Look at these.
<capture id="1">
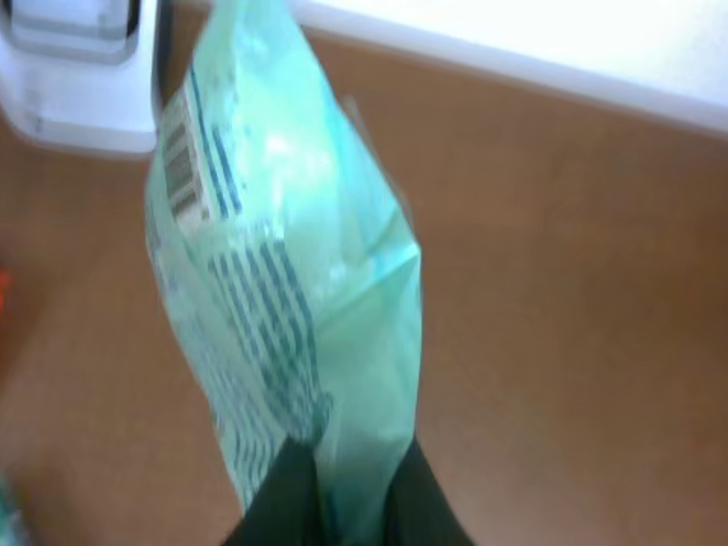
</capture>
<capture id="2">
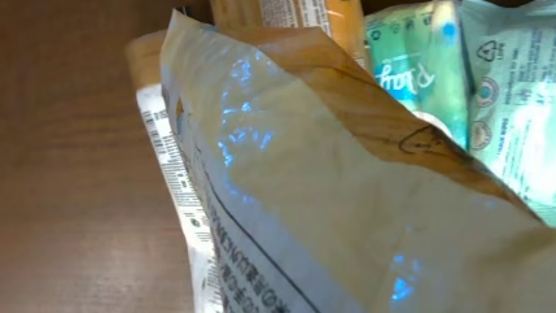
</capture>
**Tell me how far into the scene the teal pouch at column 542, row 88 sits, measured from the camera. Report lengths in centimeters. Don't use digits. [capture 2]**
eighteen centimetres

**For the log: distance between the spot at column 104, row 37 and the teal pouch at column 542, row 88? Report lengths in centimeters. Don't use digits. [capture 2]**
twenty-seven centimetres

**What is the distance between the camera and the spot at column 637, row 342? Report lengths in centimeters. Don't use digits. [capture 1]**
thirty-six centimetres

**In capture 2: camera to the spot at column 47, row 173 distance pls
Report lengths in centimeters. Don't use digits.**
thirty-six centimetres

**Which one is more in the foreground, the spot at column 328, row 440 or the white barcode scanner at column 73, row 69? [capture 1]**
the spot at column 328, row 440

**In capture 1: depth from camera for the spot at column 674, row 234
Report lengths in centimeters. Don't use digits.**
thirty-eight centimetres

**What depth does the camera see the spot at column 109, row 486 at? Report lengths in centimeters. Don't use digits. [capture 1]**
twenty-eight centimetres

